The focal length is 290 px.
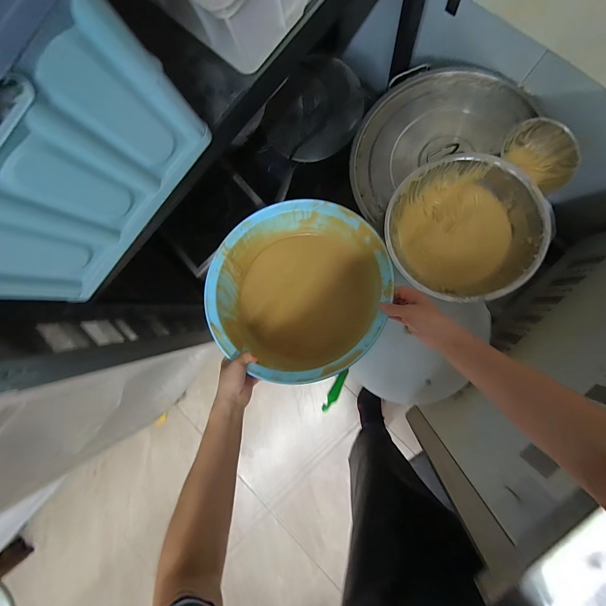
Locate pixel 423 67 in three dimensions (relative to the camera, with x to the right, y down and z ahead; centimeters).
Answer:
(32.3, -63.5, 77.7)

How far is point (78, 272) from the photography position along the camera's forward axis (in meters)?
0.445

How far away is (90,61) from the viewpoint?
0.274m

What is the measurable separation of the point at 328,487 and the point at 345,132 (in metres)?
1.355

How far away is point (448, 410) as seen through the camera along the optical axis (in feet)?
2.519

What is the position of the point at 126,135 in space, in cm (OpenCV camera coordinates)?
(-22.0, -21.0, 35.7)

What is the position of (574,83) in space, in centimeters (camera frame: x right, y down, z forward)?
(62.4, -50.7, 67.3)

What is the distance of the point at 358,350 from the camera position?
511 mm

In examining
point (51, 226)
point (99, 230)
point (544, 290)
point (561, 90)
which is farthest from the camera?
point (544, 290)

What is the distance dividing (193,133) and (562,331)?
32.67 inches

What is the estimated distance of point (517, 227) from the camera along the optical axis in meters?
0.671

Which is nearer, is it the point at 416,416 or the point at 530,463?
the point at 530,463

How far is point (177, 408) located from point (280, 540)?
74.4 centimetres

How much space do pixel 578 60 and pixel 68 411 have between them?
1.461 metres

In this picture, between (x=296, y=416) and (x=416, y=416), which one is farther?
(x=296, y=416)

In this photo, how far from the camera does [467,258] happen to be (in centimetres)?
71.7

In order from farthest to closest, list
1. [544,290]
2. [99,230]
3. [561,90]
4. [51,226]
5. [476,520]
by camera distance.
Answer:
1. [544,290]
2. [561,90]
3. [476,520]
4. [99,230]
5. [51,226]

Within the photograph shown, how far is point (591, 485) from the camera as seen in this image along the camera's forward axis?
0.298 meters

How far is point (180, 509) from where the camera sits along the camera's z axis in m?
0.385

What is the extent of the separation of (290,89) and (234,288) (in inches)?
26.29

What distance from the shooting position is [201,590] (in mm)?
342

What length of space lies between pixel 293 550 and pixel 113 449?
958 mm

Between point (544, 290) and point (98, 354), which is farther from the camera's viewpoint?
point (544, 290)
